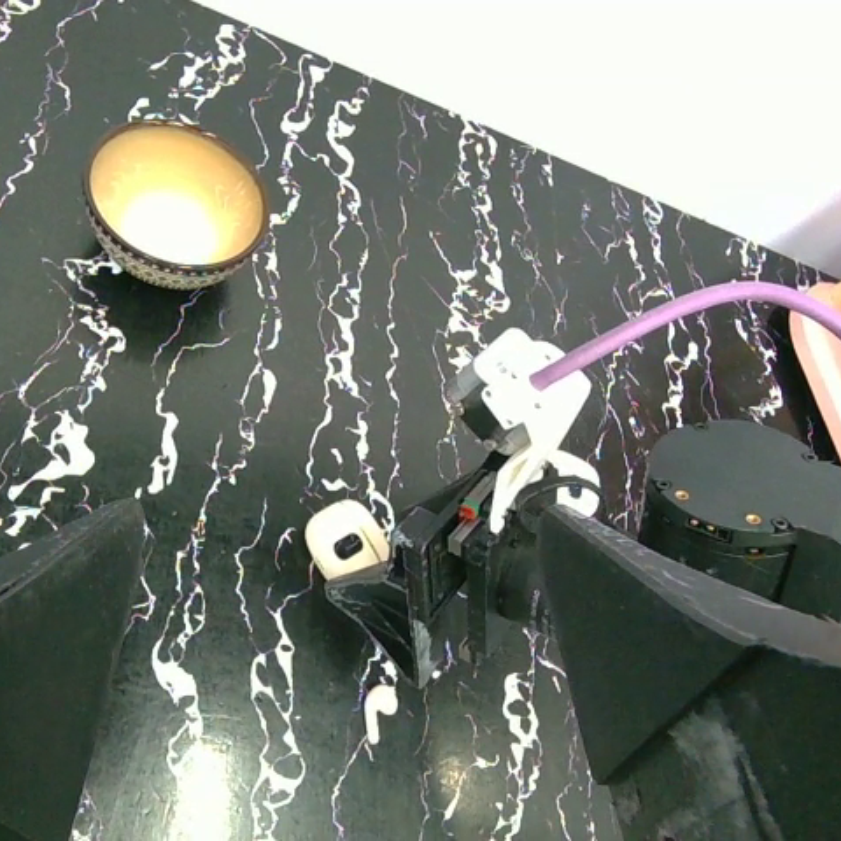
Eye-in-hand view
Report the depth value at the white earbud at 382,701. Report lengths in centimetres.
39.8
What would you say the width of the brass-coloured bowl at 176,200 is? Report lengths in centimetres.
10.9
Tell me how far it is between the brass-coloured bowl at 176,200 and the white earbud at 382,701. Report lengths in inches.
13.4
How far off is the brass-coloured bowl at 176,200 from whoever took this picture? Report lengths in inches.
17.5
